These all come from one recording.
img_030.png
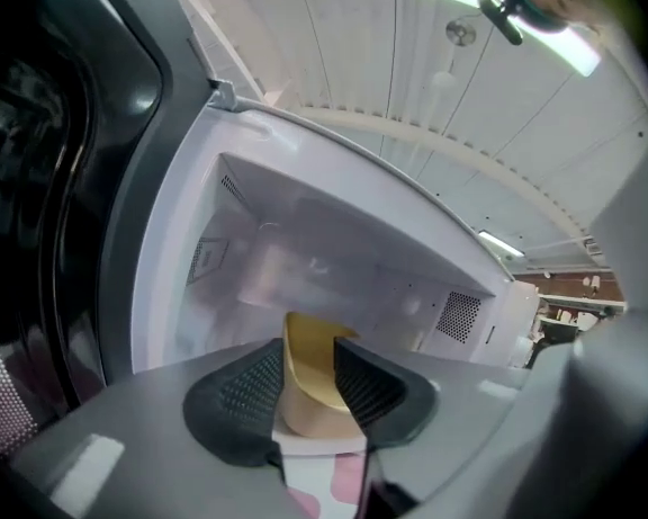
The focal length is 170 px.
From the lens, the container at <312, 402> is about 10 cm away.
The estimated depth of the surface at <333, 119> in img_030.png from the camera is 187 cm.
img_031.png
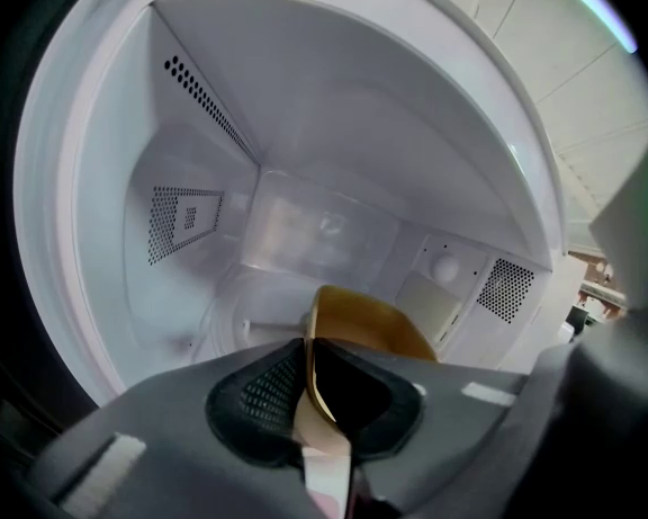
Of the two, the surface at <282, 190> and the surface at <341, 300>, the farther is the surface at <282, 190>.
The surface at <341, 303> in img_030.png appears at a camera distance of 38 cm.
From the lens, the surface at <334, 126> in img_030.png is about 206 cm away.
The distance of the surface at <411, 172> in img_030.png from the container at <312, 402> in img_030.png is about 334 cm.
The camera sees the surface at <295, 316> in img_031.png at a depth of 20 cm.
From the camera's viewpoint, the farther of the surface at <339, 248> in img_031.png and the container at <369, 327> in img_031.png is the surface at <339, 248> in img_031.png.
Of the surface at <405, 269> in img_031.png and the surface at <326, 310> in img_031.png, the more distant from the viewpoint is the surface at <405, 269> in img_031.png.
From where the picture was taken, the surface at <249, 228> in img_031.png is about 27 cm away.
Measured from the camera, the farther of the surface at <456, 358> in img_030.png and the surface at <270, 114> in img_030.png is the surface at <456, 358> in img_030.png.
